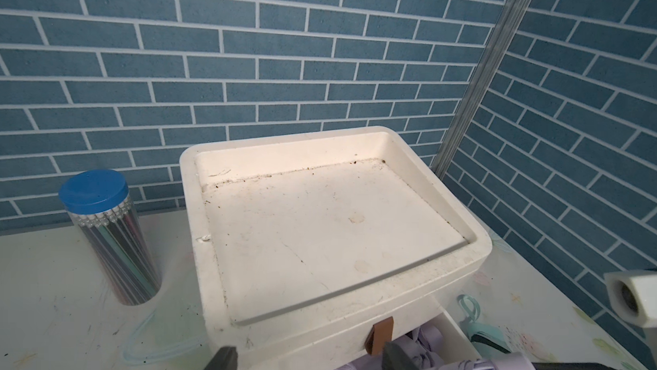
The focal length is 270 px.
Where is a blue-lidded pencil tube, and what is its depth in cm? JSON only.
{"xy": [94, 195], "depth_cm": 31.7}
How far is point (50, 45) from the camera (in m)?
0.390
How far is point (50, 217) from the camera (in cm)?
53.8
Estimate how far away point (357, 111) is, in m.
0.636
